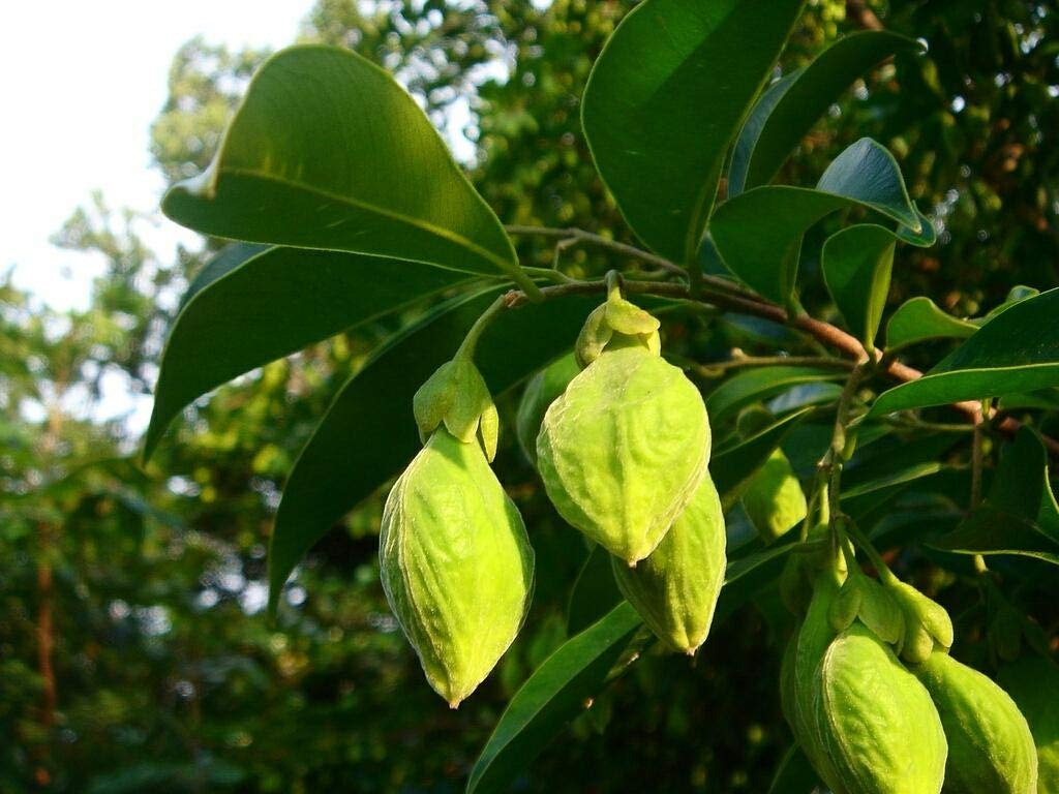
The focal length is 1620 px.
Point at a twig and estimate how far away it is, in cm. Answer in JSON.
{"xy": [768, 362], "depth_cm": 26.3}
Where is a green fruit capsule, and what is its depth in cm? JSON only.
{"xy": [455, 563], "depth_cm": 18.5}
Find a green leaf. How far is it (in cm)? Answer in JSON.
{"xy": [340, 173], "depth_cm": 19.5}
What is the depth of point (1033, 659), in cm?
22.7
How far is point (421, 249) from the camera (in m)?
0.212
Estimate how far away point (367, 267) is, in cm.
23.7
